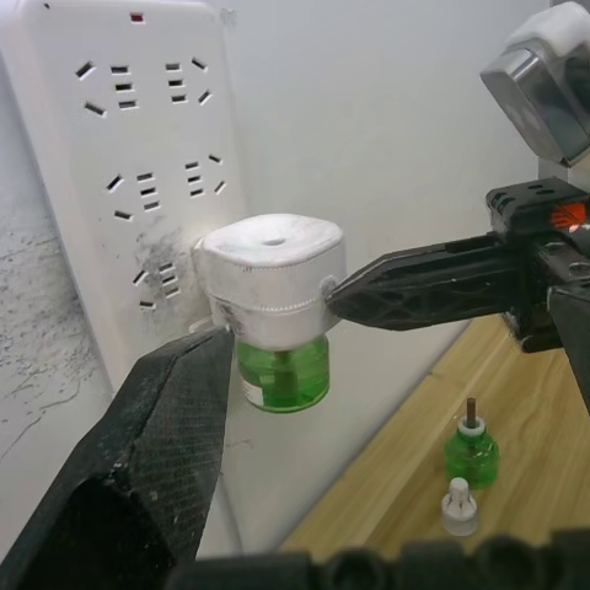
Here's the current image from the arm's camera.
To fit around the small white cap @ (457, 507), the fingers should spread 2.7 cm.
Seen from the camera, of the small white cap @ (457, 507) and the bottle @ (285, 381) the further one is the small white cap.
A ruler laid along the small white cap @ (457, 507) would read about 4.4 cm.
